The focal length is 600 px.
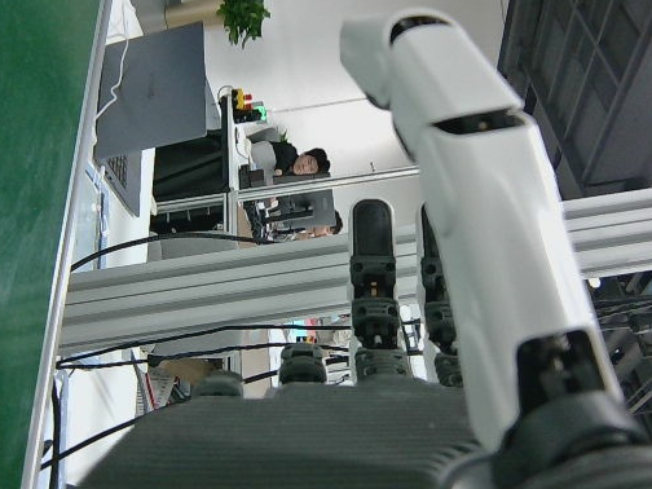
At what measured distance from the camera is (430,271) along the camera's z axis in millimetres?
240

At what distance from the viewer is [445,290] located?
0.765ft

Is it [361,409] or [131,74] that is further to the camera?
[131,74]

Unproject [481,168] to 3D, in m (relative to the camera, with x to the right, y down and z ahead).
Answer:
(0.029, -0.014, 0.110)

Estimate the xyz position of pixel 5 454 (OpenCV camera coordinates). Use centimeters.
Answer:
(-14.2, 9.3, 26.6)

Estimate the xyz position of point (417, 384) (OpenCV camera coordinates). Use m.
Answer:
(0.022, 0.033, 0.144)

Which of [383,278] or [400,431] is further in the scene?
[383,278]

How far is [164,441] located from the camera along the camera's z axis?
113mm

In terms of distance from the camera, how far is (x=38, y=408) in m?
0.30

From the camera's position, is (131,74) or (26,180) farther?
(131,74)

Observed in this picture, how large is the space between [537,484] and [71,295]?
465 millimetres

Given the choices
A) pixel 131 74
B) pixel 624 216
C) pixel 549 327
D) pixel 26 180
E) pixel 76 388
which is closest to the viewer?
pixel 549 327

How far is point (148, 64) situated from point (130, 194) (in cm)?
27.4

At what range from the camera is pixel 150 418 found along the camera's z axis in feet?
0.40

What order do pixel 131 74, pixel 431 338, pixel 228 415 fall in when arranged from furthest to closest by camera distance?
1. pixel 131 74
2. pixel 431 338
3. pixel 228 415

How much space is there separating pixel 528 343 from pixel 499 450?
1.9 centimetres

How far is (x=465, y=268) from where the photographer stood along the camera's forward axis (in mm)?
110

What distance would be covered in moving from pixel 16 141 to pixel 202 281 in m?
0.20

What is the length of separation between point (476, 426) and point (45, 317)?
274mm

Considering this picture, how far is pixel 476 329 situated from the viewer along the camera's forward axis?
10.7 cm

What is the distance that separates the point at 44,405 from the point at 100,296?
18.7 centimetres

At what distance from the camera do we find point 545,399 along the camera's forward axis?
9.9 cm

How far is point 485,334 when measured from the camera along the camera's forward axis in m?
0.11
